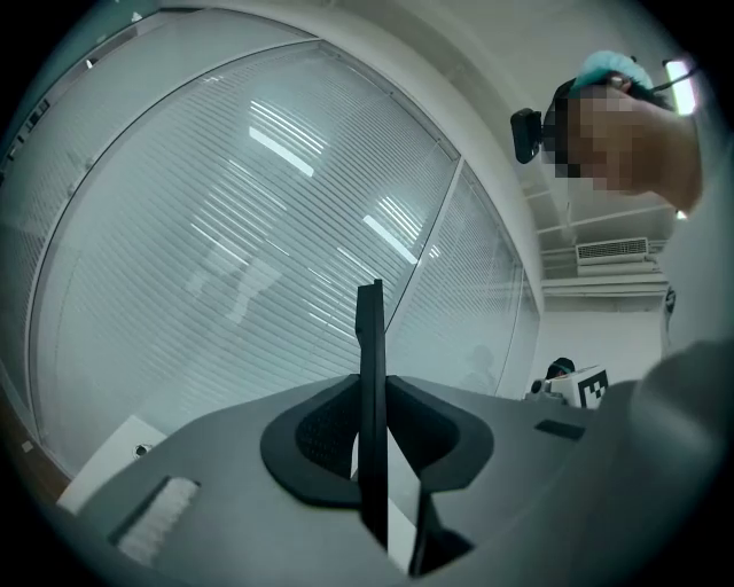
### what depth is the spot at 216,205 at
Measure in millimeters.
I'd estimate 306 millimeters.

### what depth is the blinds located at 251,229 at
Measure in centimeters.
It's roughly 35.4 centimeters from the lens.

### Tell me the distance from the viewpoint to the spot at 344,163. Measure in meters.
I'd estimate 0.474 meters.

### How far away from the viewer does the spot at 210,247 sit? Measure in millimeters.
I'd say 307 millimeters.

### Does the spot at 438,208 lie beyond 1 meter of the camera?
no

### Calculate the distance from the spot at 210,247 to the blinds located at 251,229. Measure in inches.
The distance is about 4.1 inches.

